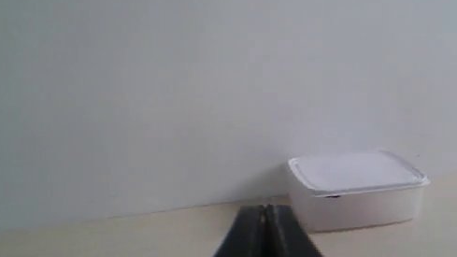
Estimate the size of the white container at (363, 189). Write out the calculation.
Actual size: about 19.5 cm
Edges: (290, 196), (428, 183)
Size in the image = sqrt((428 - 290)^2 + (196 - 183)^2) = 139 px
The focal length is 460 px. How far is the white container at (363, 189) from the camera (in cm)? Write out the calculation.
Distance = focal length * actual size / size in the image = 460 * 19.5 / 139 = 64.5 cm
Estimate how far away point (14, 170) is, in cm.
62.7
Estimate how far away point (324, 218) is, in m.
0.632
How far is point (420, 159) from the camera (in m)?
0.795
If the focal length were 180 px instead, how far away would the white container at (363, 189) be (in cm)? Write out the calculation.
Distance = focal length * actual size / size in the image = 180 * 19.5 / 139 = 25.3 cm
